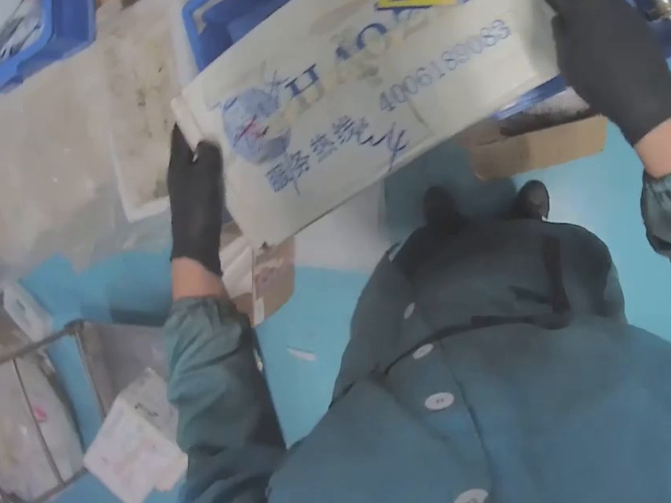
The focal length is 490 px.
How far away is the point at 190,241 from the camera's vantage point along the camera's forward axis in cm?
46.4

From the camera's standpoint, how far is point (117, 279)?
180.4 centimetres

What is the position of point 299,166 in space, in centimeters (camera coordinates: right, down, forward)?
(-3.6, -8.1, 47.2)

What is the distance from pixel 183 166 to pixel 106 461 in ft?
2.933

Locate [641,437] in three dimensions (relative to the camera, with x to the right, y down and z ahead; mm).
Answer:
(152, 102, 205)

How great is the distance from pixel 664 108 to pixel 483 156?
0.824m

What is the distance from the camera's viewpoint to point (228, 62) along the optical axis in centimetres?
46.1

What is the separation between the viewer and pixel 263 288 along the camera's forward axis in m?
1.402

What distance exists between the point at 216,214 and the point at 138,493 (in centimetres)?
92.9

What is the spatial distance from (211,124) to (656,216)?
418mm

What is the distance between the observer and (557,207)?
4.110 ft

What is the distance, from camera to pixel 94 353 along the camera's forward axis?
5.698 ft

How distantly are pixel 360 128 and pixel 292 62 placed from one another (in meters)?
0.093

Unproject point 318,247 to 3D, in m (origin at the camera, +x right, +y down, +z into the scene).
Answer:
(-0.051, -0.013, 1.511)

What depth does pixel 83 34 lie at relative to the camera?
0.501 m

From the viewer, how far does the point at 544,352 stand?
302 millimetres

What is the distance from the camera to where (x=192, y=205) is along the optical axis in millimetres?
470
